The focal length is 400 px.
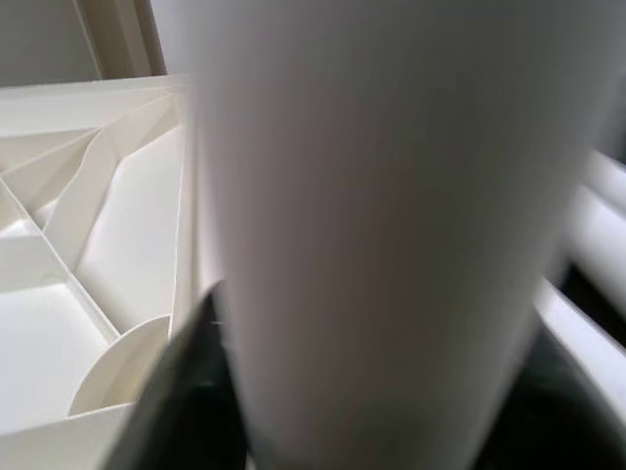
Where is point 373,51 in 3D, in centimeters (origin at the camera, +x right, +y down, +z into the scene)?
(0.7, -2.1, 4.7)

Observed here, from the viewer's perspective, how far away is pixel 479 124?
0.049m

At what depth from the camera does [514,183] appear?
0.054m

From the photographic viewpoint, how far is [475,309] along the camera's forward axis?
2.32 inches

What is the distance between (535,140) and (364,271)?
0.094 ft

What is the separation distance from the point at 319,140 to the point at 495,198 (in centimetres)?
2.5

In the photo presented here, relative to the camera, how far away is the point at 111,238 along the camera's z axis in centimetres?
23.5

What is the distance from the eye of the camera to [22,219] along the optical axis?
0.250 m

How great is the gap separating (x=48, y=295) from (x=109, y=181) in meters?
0.116

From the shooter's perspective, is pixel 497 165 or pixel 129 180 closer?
pixel 497 165

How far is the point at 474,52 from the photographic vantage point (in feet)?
0.151

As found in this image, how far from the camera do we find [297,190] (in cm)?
5.4

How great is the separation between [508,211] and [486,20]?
2.5 centimetres

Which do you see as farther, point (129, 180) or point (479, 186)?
point (129, 180)

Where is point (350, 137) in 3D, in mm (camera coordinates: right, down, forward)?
(5, -12, 50)

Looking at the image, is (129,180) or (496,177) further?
(129,180)

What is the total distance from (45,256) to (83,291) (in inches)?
1.67

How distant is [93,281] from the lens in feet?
0.666

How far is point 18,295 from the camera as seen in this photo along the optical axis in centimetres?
19.5

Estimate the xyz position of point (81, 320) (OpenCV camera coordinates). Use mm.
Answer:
(-106, 42, 180)

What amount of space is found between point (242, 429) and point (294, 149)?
0.047 metres
